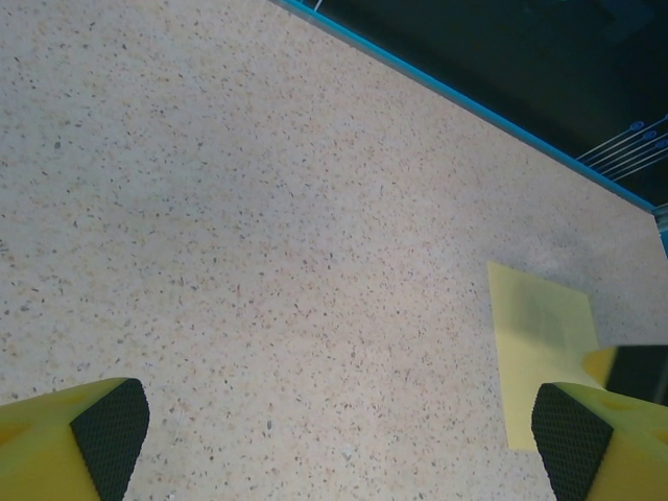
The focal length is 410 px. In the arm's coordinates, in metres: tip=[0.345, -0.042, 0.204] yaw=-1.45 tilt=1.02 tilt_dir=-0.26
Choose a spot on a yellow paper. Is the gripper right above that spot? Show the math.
Yellow paper: at (544, 323)
Going straight down, the gripper lands at: (174, 423)
Error right in the image ≈ 0.388 m
Error up in the image ≈ 0.115 m
Image right, in the arm's axes = (cos(yaw), sin(yaw)) = (cos(-1.45), sin(-1.45)) = (0.121, -0.993)
Image up, in the arm's axes = (-sin(yaw), cos(yaw)) = (0.993, 0.121)
Move = error right · image right + error up · image up = 0.388 · (0.121, -0.993) + 0.115 · (0.993, 0.121) = (0.161, -0.371) m
Target = tip + move = (0.345, -0.042) + (0.161, -0.371) = (0.506, -0.413) m
Length of the move = √(0.161² + (-0.371)²) = 0.404 m
Lined up (within 0.02 m)? 0.404 ≥ 0.02, so no
